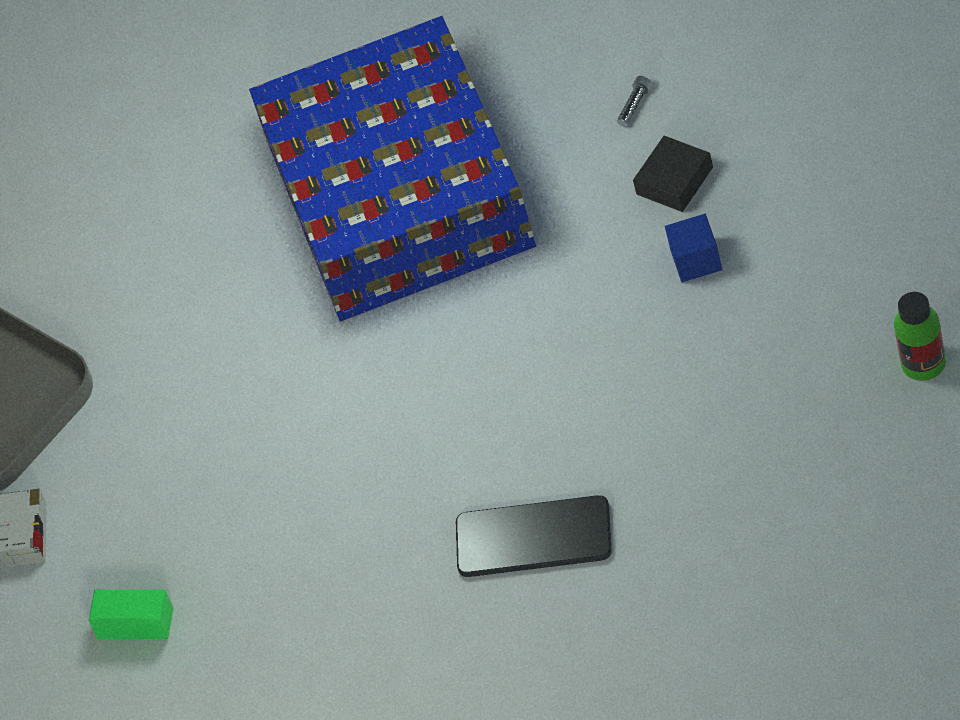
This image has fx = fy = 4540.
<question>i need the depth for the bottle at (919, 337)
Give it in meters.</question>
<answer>4.36 m or so.</answer>
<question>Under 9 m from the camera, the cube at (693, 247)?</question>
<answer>yep</answer>
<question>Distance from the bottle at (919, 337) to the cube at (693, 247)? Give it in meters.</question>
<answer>I get 0.27 m.</answer>
